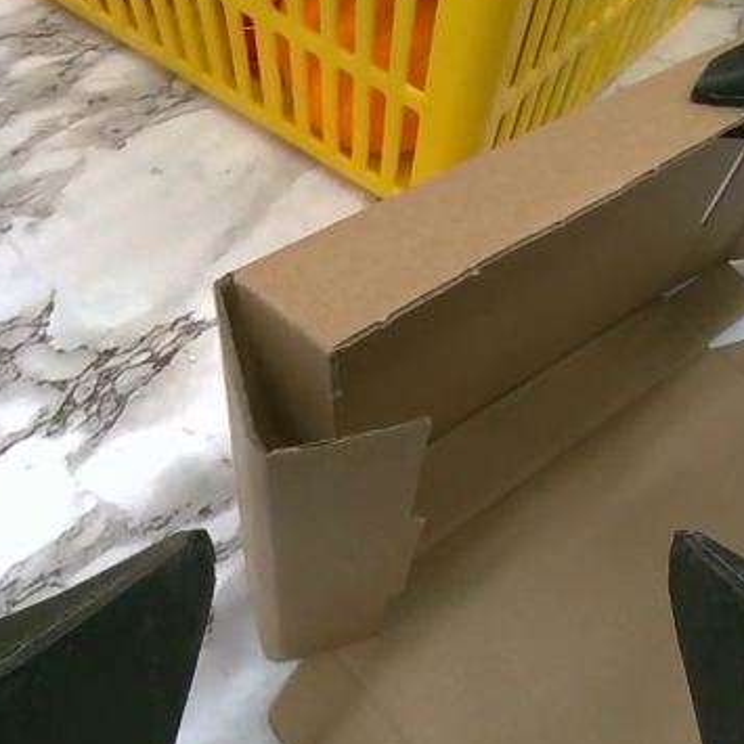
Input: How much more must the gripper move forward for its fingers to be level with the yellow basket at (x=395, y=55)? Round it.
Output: approximately 7 inches
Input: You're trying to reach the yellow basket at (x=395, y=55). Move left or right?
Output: left
